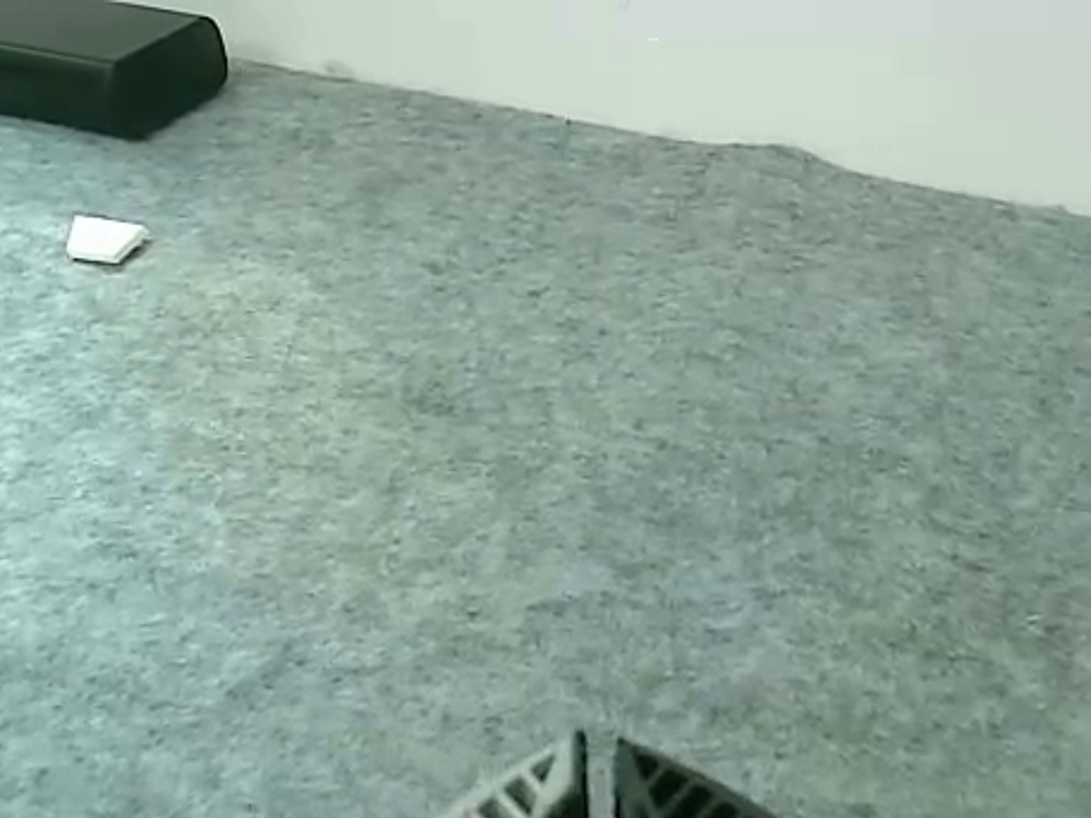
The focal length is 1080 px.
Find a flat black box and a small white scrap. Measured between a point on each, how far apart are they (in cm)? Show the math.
Flat black box: at (72, 60), depth ≈ 33.2 cm
Small white scrap: at (104, 237), depth ≈ 31.0 cm
Offset in the image plane ≈ 6.4 cm
Depth offset = 33.2 - 31.0 = 2.2 cm
Distance = sqrt(offset in the image plane^2 + depth offset^2) = sqrt(6.4^2 + 2.2^2) = 6.8 cm
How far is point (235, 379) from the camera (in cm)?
28.2
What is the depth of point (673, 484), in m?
0.271
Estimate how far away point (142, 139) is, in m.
0.349
